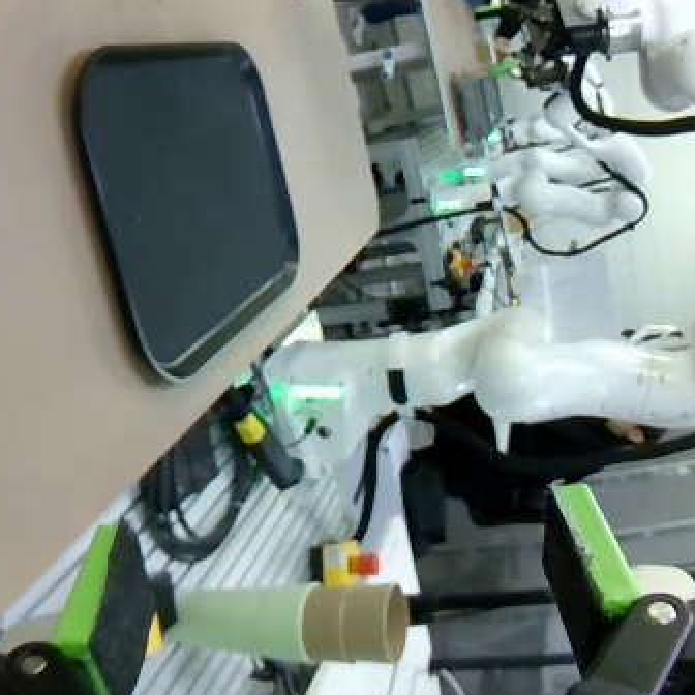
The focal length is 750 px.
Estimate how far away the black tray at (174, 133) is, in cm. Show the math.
Actual span: about 26.1 cm
Edge pixels: (153, 46), (225, 342)
Apparent span = sqrt((225 - 153)^2 + (342 - 46)^2) = 305 px
Distance = focal length * actual span / apparent span = 750 * 26.1 / 305 = 64.2 cm
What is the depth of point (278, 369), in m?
1.10
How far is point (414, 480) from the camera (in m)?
2.61
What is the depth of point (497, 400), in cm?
96.7
